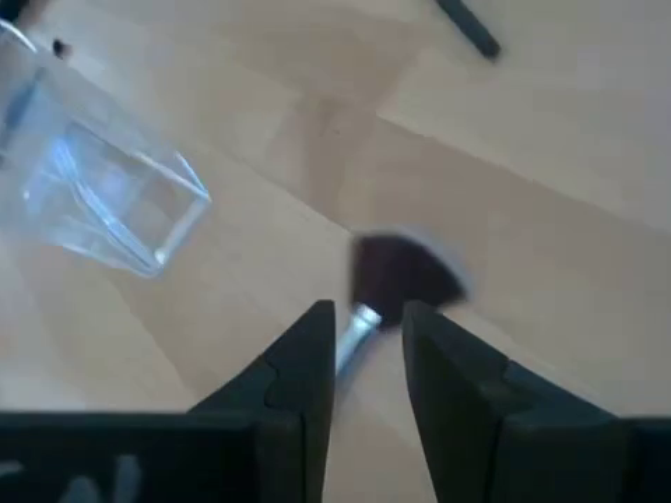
- I want to know how far point (373, 148) is from the camera.
- 18.4 centimetres
- Please identify which of point (21, 348) and point (285, 158) is nearest the camera.
- Point (285, 158)
- How far is point (638, 148) from point (228, 386)?
- 13.1 centimetres
- dist point (373, 148) to point (594, 271)?
- 9.3 centimetres
- Say the depth of point (228, 386).
- 6.6 centimetres
- Find the real distance, not the image one, between point (667, 23) and point (285, 158).
- 14.6 centimetres
